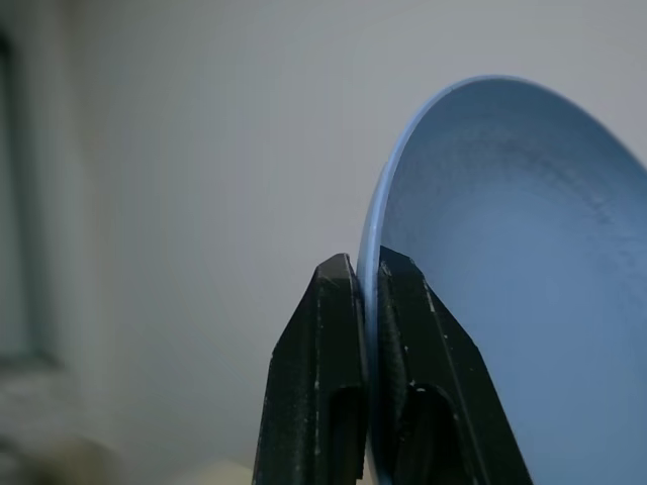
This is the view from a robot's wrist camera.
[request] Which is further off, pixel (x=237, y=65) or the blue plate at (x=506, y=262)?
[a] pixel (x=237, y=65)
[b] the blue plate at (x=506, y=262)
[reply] [a]
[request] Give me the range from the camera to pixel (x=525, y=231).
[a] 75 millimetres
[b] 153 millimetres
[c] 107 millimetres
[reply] [b]
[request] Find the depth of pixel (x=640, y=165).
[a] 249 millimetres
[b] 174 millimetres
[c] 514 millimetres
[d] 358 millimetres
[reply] [b]
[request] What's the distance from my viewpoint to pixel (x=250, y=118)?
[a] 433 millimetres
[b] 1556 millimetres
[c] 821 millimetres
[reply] [c]
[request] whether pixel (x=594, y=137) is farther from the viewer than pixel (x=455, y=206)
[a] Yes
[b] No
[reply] [a]
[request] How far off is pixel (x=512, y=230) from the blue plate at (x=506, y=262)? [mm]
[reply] 13 millimetres
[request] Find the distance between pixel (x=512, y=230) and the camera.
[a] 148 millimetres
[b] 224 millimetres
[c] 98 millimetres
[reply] [a]
